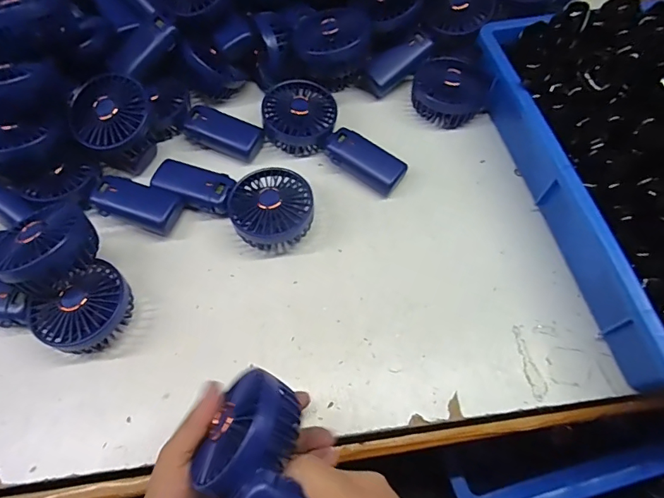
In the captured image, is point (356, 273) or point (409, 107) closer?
point (356, 273)

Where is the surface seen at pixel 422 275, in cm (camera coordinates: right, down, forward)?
(9.4, 2.7, 48.3)

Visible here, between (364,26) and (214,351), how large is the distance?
386 millimetres

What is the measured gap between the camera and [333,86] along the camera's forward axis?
594mm

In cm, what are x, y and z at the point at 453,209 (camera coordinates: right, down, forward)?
(13.5, -4.4, 52.1)

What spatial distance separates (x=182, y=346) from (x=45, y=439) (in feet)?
0.45

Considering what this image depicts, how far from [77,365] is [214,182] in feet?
0.74

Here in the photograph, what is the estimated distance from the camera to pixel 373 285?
472 millimetres

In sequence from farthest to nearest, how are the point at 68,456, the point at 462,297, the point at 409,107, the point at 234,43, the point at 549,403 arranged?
the point at 409,107
the point at 234,43
the point at 462,297
the point at 549,403
the point at 68,456

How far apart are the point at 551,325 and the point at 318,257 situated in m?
0.24

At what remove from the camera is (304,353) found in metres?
0.44

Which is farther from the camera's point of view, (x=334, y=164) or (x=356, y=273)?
(x=334, y=164)

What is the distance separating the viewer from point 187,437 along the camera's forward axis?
322mm

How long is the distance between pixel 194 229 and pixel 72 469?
0.824 feet

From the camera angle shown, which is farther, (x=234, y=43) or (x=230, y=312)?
(x=234, y=43)

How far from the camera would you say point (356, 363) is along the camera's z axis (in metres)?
0.43

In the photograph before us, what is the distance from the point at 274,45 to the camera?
0.53m

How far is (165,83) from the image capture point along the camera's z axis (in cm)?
53.2

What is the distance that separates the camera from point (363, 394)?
42.2 centimetres

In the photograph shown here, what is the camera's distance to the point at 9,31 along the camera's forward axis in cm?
39.9

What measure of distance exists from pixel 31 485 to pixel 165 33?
46.6 centimetres

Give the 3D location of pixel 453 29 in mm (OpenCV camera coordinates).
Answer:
(152, -275, 582)

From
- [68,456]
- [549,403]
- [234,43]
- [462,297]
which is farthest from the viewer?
[234,43]
